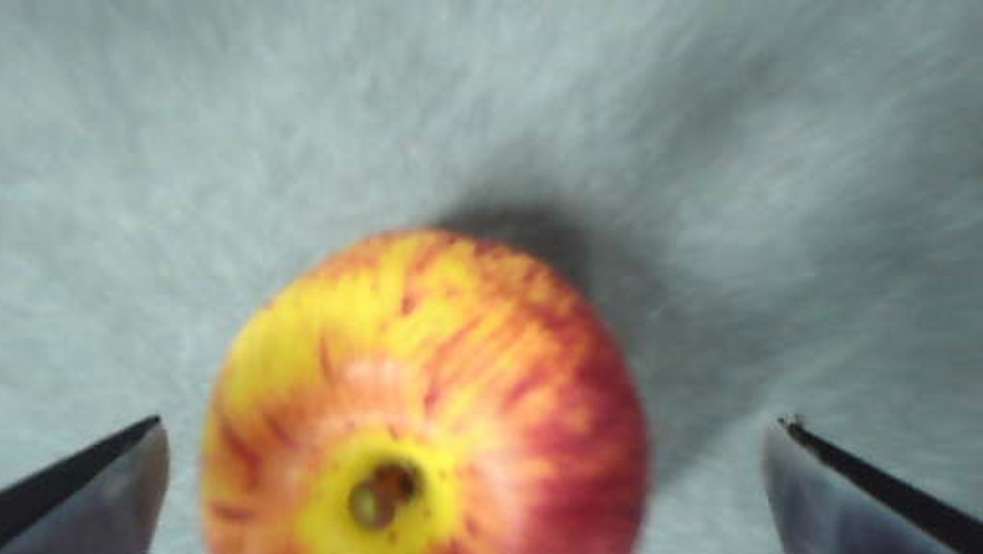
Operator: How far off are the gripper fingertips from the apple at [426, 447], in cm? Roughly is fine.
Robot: 1 centimeter
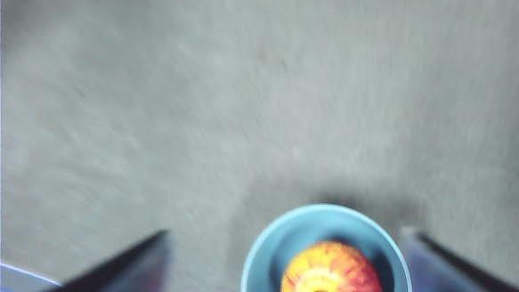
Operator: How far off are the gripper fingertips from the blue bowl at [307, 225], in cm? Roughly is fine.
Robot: 19 centimeters
